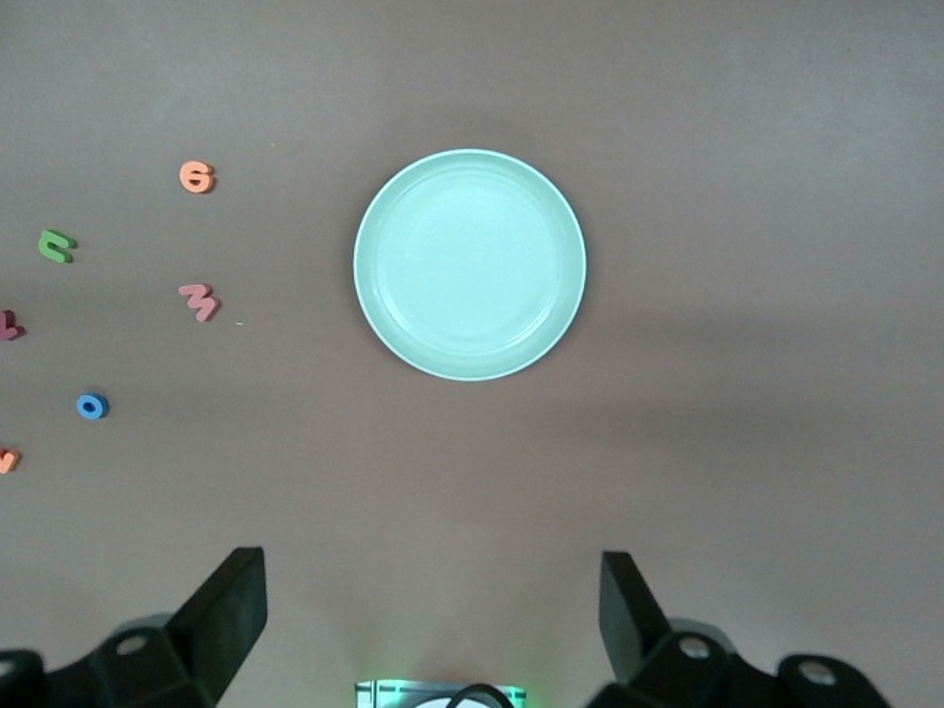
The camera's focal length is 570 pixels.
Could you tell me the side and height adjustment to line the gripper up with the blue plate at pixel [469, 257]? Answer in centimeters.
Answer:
0.9 cm right, 10.7 cm up
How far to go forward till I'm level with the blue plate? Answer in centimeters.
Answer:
35.6 cm
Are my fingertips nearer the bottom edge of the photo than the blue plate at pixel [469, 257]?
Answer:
yes
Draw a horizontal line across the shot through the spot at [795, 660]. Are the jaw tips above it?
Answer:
yes
